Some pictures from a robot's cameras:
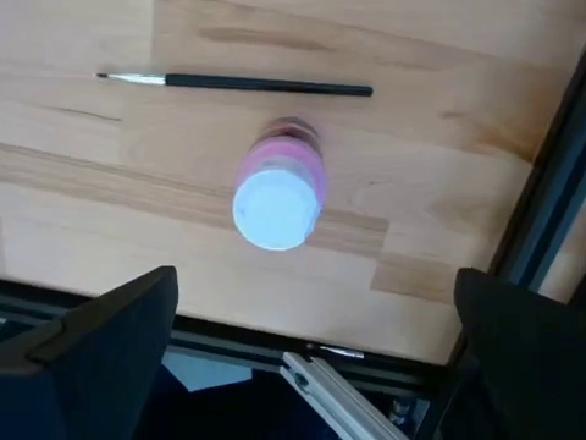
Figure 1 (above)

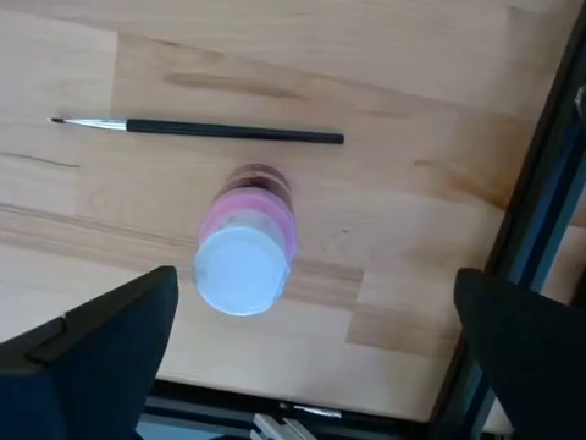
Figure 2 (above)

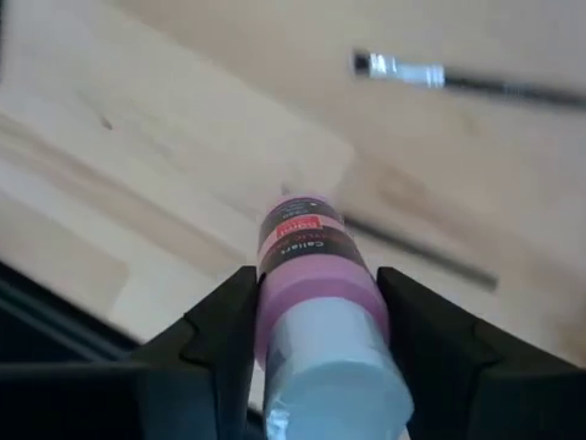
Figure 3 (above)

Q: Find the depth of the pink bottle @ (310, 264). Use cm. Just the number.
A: 9.3
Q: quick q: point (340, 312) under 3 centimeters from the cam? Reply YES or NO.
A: NO
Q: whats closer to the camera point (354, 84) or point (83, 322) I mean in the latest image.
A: point (354, 84)
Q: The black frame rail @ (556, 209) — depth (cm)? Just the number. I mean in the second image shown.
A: 18.9
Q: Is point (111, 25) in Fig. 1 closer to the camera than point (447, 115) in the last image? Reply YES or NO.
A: YES
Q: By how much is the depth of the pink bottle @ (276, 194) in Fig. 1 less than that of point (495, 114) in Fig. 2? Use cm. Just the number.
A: 7.6
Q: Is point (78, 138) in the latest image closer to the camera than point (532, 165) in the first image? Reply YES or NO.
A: NO
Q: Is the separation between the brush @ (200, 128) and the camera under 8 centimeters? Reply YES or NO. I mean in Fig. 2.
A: NO
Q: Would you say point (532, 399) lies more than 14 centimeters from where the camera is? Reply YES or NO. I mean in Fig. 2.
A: NO
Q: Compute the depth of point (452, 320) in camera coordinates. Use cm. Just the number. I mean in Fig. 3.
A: 7.4
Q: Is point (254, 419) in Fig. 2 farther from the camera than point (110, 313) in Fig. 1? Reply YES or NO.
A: YES
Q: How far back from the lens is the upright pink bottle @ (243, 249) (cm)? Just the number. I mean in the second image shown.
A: 10.7
